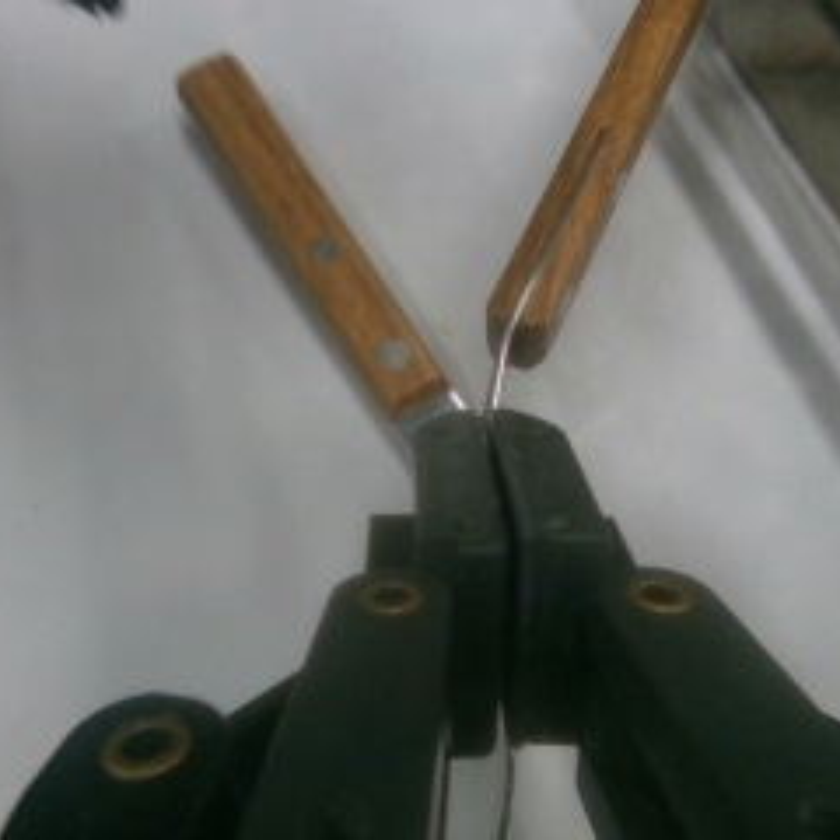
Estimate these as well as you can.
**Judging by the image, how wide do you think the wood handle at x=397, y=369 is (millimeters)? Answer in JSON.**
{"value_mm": 12}

